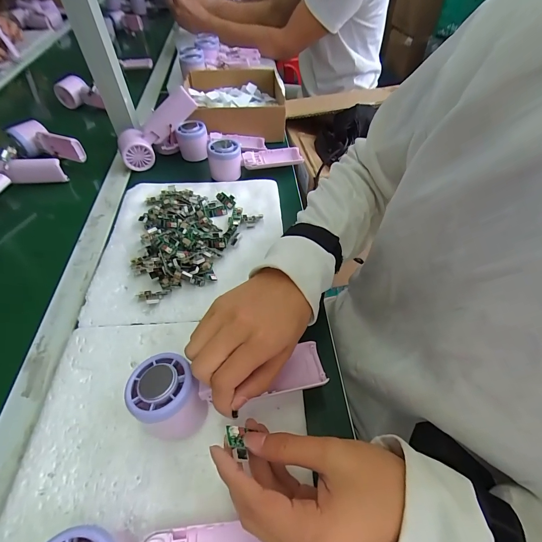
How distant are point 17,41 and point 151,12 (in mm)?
584

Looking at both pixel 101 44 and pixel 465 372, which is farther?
pixel 101 44

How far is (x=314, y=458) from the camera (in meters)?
0.209

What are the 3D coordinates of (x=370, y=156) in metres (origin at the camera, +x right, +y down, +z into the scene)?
(0.113, -0.130, 0.346)

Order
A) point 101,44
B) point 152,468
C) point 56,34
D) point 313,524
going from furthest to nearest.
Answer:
point 56,34 → point 101,44 → point 152,468 → point 313,524

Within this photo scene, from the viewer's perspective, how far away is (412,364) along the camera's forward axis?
281mm

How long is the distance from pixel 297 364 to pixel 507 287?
0.575ft

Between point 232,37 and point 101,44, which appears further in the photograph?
point 232,37

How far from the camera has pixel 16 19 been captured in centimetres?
99.0

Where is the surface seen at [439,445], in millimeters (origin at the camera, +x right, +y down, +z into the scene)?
(146, 151, 264)

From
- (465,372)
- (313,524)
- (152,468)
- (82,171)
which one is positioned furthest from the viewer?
(82,171)

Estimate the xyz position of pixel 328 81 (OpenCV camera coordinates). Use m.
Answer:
(0.172, -0.569, 0.917)

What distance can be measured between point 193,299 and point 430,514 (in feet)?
0.950

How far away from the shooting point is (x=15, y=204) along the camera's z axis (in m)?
0.541

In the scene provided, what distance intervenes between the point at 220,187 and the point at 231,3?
2.578 ft

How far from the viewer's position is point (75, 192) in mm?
561

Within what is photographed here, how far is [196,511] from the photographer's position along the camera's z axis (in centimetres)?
24.1

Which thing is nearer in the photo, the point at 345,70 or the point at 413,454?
the point at 413,454

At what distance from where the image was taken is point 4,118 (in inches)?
38.57

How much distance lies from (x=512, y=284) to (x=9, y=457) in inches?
16.71

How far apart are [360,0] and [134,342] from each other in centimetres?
91.7

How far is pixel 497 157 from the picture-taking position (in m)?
0.188

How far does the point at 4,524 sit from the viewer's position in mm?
238
